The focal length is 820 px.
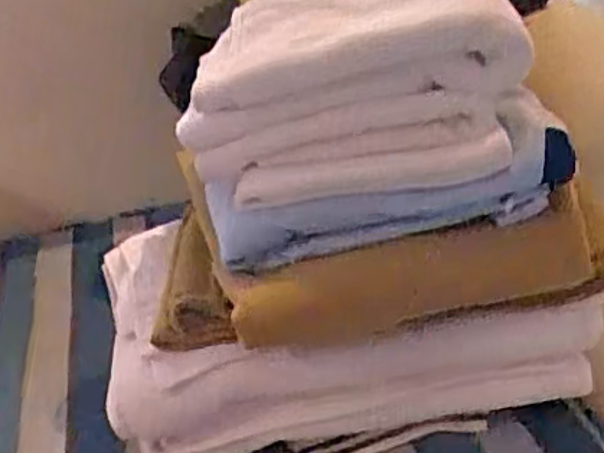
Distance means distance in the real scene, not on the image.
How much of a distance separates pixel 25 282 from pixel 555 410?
62.3 centimetres

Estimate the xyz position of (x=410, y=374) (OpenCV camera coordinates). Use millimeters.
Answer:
(84, 115, 640)

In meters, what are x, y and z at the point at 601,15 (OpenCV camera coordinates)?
(0.292, -0.206, 0.787)

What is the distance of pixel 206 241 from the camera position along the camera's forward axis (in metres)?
0.637

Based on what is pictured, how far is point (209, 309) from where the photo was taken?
2.085 feet

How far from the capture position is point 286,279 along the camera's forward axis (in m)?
0.612

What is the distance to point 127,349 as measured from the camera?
0.643 metres

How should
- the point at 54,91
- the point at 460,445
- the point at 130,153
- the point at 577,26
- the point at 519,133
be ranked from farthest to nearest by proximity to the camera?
the point at 130,153
the point at 54,91
the point at 577,26
the point at 460,445
the point at 519,133

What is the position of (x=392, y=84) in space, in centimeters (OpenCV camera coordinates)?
(6.7, -10.6, 60.7)

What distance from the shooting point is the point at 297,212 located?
1.963 ft

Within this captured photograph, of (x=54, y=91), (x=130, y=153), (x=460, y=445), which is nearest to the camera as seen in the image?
(x=460, y=445)

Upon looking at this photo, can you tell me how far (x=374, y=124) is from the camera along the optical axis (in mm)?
602

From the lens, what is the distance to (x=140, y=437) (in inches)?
25.57

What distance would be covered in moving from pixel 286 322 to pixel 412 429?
14.1 centimetres

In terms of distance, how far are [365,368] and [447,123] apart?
0.197 meters

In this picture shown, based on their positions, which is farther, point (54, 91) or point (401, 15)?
point (54, 91)

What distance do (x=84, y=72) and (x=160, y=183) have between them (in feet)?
0.800

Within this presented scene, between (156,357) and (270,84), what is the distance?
22.3cm

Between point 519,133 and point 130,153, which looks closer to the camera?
point 519,133

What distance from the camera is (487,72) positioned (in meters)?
0.612

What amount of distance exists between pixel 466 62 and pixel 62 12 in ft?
1.555

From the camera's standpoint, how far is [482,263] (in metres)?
0.615

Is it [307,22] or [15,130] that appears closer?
[307,22]
